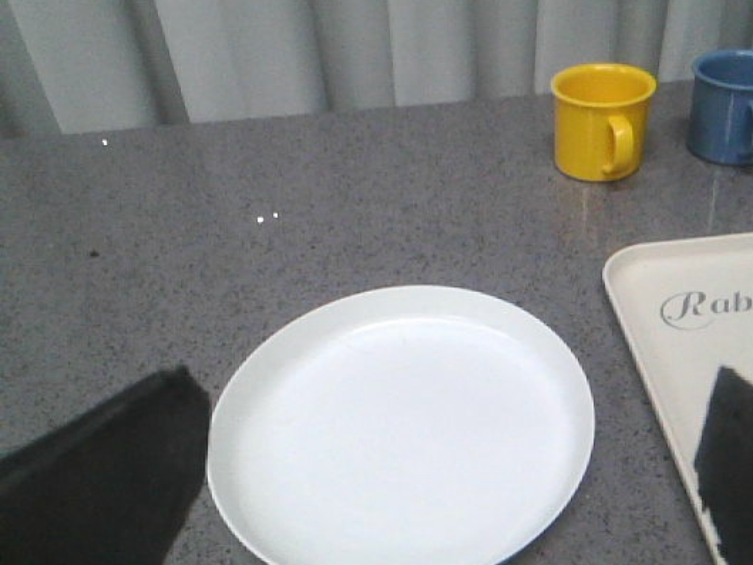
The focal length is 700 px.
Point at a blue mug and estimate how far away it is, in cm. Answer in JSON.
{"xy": [745, 127], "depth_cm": 51.4}
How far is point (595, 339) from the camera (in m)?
0.398
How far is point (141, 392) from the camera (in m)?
0.090
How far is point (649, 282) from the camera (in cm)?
42.9
